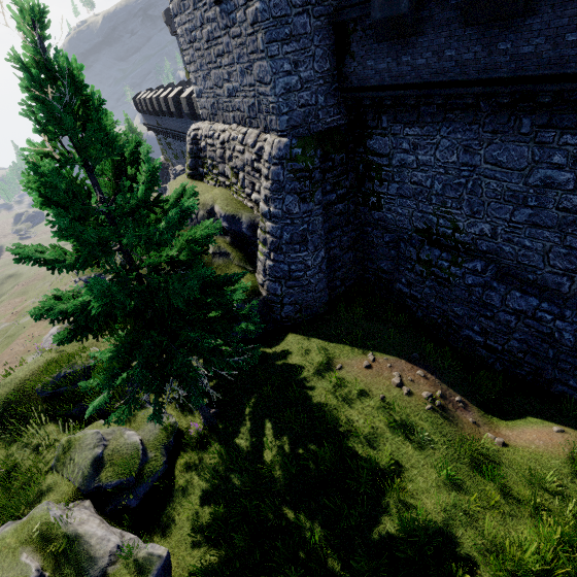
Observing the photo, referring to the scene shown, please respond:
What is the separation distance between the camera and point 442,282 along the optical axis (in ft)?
45.4

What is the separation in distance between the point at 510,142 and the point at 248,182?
407 inches

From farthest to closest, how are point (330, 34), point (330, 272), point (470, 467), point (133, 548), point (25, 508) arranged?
point (330, 272) → point (330, 34) → point (25, 508) → point (470, 467) → point (133, 548)

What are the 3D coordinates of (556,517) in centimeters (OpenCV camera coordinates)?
(632, 540, 808)

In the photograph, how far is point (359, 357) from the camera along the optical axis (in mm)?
13017

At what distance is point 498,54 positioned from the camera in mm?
8999

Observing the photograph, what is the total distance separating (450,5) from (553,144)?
191 inches

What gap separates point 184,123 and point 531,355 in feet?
99.6

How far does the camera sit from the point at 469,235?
12694 mm

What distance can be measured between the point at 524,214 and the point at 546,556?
357 inches

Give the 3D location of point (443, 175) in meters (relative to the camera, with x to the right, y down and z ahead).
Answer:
(5.72, -4.18, 12.35)

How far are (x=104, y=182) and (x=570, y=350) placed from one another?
48.5 feet

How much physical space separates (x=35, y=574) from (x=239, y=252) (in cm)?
1320

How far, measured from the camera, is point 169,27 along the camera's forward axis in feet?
169

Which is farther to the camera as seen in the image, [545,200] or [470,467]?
[545,200]

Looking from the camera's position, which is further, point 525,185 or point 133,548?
point 525,185

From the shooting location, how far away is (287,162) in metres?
13.2

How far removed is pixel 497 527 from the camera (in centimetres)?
802

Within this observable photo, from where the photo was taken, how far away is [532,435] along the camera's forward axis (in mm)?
10111

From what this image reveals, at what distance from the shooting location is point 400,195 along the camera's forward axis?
562 inches

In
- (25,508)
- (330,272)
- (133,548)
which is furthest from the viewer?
(330,272)

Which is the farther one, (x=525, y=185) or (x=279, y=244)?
(x=279, y=244)

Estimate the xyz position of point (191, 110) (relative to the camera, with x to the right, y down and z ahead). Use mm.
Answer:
(-7690, -14006, 25513)
